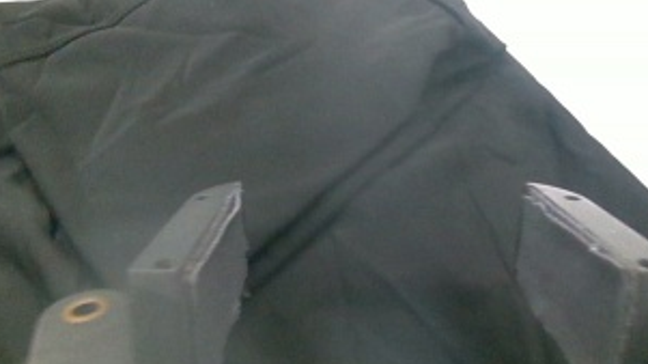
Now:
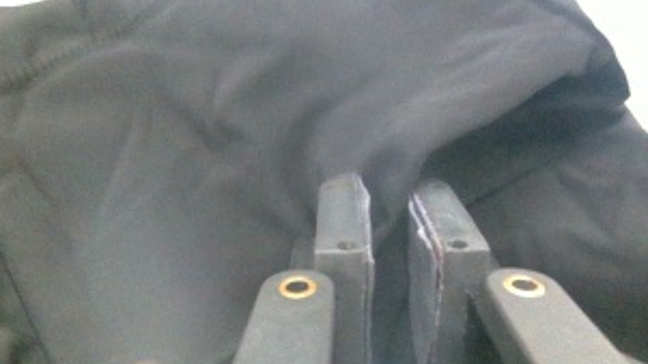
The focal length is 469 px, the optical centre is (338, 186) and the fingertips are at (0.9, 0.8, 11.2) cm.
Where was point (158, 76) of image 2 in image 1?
[141, 51]
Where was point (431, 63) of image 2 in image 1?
[345, 43]
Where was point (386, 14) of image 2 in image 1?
[312, 6]
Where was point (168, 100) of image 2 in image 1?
[148, 68]
